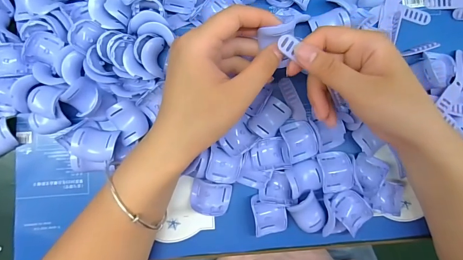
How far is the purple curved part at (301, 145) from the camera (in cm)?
30.2
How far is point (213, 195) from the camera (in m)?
0.287
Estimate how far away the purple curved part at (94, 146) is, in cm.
28.5
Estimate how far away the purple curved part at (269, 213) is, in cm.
29.3
